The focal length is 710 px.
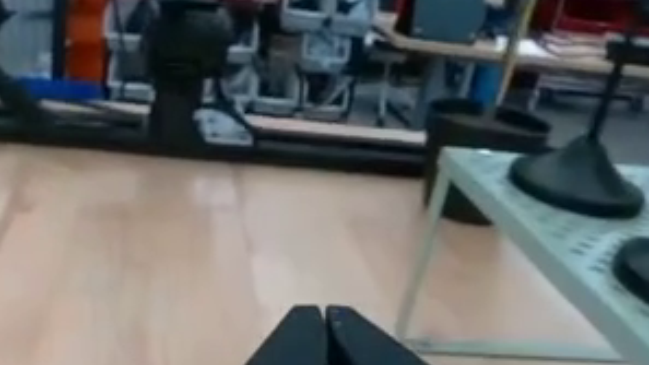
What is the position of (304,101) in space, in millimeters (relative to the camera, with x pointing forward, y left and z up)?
(2404, 73, 269)

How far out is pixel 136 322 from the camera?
43.7 centimetres

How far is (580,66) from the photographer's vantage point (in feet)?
7.942

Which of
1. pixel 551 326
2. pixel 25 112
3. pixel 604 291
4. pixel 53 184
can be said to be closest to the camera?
pixel 604 291

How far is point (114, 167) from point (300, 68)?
1756 mm

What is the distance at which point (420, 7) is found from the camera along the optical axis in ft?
7.627

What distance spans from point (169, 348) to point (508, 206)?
0.694ft

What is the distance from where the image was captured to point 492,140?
2.108ft

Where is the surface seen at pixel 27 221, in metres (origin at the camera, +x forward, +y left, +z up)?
(0.536, 0.235, -0.031)

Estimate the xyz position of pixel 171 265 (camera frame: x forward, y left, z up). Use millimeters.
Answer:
(511, 113, -61)

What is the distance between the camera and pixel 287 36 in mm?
2387

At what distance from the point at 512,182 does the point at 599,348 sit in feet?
0.655

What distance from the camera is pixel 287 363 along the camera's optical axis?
82mm

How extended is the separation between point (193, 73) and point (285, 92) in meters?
1.756

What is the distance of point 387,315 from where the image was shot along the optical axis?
1.645 feet

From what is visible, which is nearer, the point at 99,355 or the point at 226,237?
the point at 99,355

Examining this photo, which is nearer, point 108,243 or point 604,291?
point 604,291

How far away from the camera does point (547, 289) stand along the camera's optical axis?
59.0cm

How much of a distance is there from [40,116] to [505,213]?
0.507m

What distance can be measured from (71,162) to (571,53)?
7.342 ft

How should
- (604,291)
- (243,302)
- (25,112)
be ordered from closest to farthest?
(604,291) < (243,302) < (25,112)

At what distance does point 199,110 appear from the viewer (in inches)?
29.12

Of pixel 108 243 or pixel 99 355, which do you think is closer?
pixel 99 355
